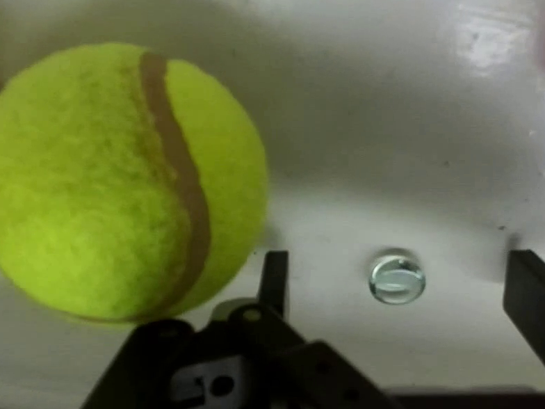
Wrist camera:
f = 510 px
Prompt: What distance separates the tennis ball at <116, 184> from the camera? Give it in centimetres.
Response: 9.4

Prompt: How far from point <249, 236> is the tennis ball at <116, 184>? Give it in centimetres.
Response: 3.2

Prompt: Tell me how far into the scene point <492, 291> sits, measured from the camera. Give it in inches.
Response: 6.8

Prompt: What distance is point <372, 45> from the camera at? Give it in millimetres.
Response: 130

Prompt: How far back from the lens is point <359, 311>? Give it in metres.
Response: 0.183

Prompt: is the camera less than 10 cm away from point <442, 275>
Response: Nope

